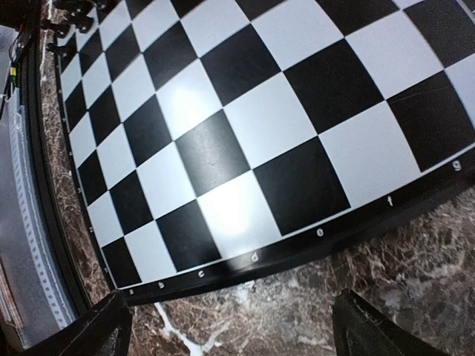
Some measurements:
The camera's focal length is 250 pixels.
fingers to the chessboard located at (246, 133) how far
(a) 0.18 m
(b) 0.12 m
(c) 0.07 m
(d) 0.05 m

c

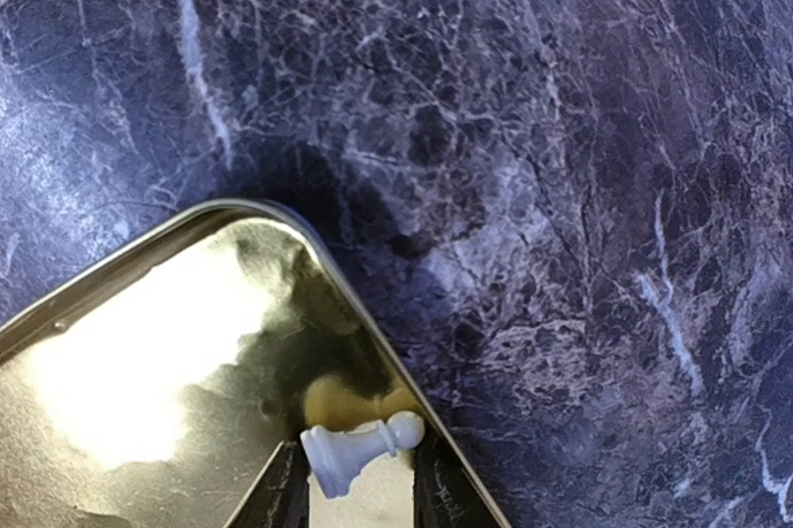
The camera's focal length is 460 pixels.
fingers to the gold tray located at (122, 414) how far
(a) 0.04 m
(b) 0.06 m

b

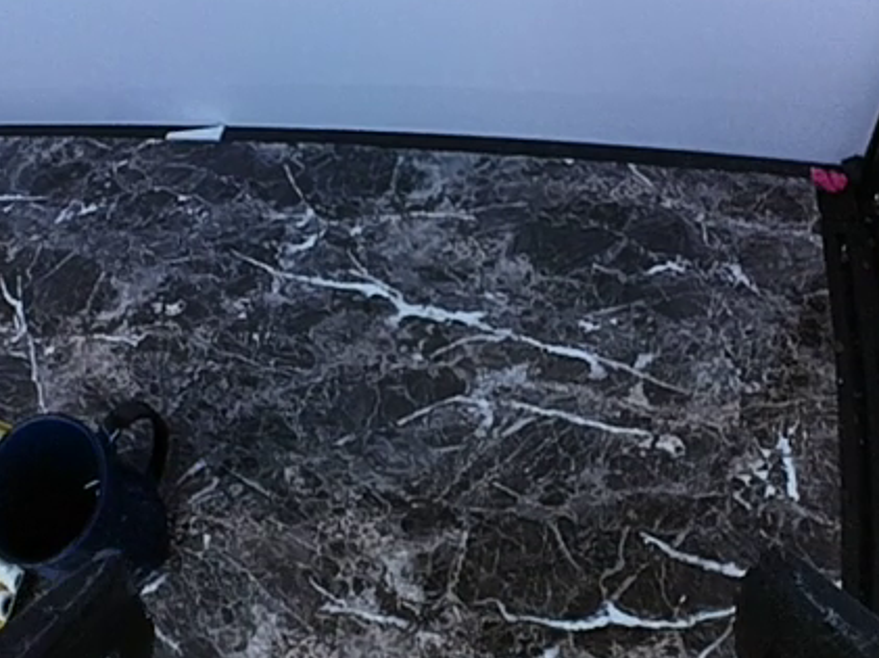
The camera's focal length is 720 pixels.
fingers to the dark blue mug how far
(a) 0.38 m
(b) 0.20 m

a

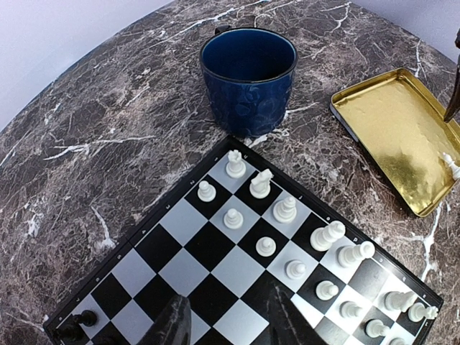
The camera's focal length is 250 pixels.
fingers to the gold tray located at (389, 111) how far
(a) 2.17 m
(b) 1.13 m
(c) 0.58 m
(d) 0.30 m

d

